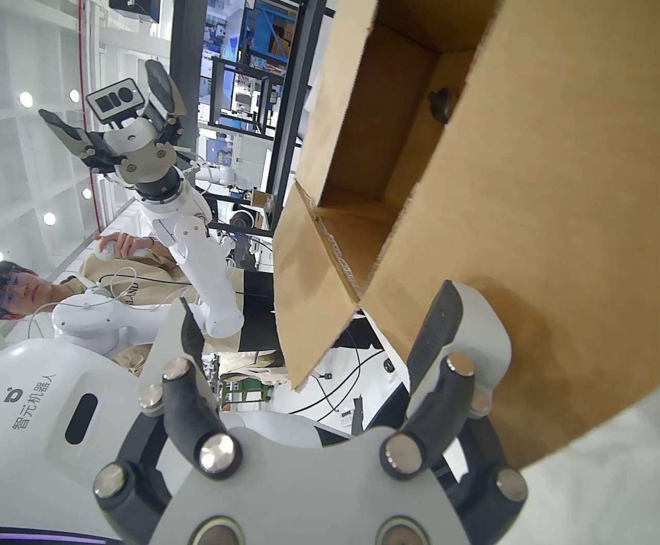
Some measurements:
The spot at (132, 297) lies at roughly 80.6cm from the camera.
Relative to the camera, the spot at (533, 333) sits at a depth of 9.2cm.
Comparing the spot at (122, 210) with the spot at (76, 308), the object at greater depth is the spot at (122, 210).
Checking the spot at (445, 149) against the spot at (523, 191), the farther from the camera turns out to be the spot at (445, 149).
